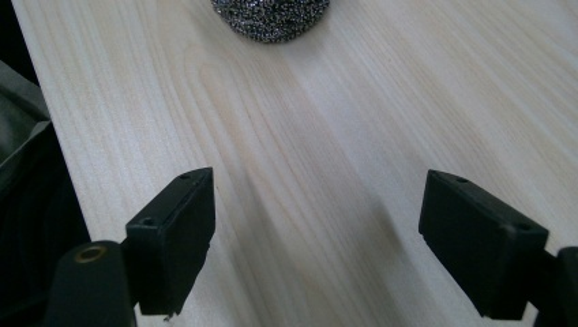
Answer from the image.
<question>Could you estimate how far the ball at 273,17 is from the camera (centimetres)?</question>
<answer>12.5 cm</answer>
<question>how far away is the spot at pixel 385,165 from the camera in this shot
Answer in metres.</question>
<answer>0.128 m</answer>
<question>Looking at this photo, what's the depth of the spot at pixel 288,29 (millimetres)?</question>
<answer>134 mm</answer>
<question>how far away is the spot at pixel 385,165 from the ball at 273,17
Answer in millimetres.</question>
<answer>79 mm</answer>
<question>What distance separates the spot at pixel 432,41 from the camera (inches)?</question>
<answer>5.7 in</answer>
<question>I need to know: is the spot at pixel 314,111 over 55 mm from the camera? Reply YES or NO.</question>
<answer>YES</answer>
